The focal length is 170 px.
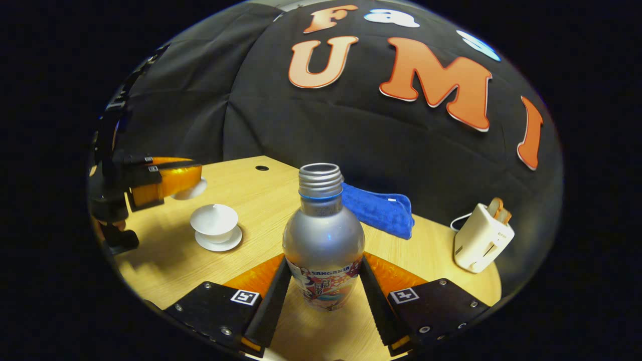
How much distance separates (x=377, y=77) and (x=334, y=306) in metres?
0.587

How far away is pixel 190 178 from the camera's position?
17.0 centimetres

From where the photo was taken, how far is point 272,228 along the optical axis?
0.310m

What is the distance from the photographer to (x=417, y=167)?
16.48 inches

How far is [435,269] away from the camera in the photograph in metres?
0.244

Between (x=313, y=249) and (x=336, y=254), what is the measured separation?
14mm

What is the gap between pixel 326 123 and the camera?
50.9cm

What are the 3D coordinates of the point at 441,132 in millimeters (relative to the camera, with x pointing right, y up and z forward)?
(334, 165, 339)

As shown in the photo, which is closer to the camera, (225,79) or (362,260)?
(362,260)

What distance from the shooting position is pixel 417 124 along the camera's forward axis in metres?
0.369

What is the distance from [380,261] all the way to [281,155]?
64.5 cm

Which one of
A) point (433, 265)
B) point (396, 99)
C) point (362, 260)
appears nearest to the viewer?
point (362, 260)

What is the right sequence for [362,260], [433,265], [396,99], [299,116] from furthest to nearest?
[299,116]
[396,99]
[433,265]
[362,260]

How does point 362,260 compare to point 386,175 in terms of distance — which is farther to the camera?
point 386,175

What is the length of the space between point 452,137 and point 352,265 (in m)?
0.462

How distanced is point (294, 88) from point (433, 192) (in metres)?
0.650

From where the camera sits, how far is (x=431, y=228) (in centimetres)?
40.9

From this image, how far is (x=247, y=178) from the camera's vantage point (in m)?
0.529

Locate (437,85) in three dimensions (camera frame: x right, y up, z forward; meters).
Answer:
(0.322, 0.315, 0.277)

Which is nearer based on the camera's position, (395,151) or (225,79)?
(395,151)

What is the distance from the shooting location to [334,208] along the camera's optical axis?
0.096m

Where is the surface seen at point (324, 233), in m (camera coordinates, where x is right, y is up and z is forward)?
(0.001, -0.033, 0.091)

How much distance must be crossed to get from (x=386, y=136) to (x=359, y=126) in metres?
0.092
